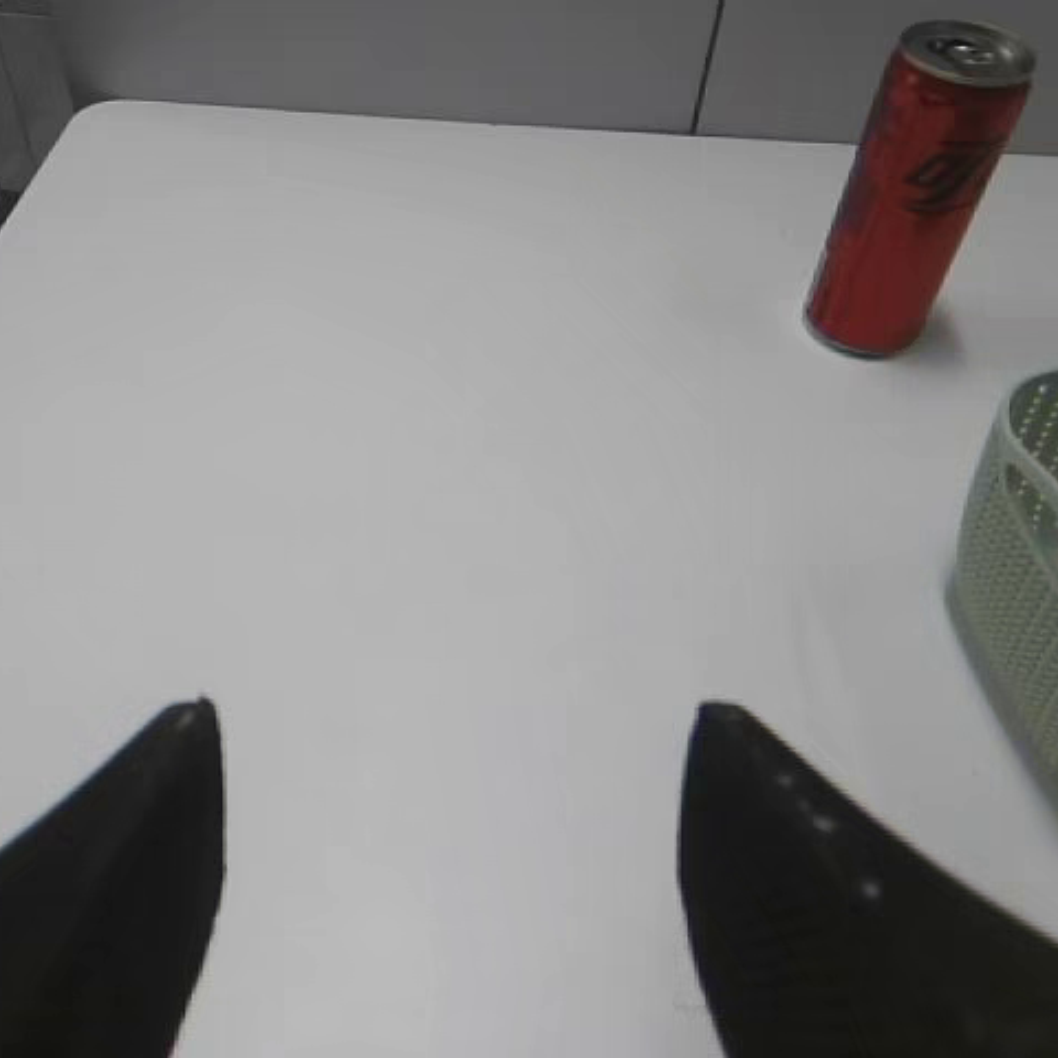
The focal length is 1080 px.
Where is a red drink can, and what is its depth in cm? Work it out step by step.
Pixel: (951, 93)
Endpoints: (856, 161), (973, 213)
Size in pixels = sqrt((973 - 856)**2 + (213 - 161)**2) = 128 px
Actual size ~ 5.4 cm
Distance = focal length * actual size / size in pixels = 1080 * 5.4 / 128 = 45.6 cm
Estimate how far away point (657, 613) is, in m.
0.430
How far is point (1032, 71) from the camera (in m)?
0.429
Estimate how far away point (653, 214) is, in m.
0.616
